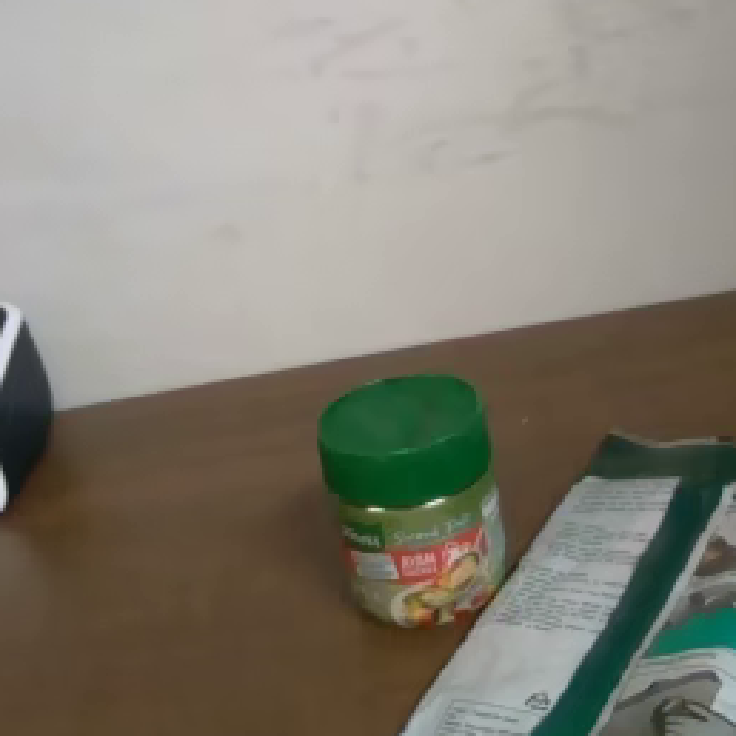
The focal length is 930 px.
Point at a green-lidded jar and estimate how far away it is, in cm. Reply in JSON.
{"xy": [400, 432], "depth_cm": 34.5}
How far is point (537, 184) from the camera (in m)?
0.582
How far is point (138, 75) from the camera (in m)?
0.545
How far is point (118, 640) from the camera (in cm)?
40.6
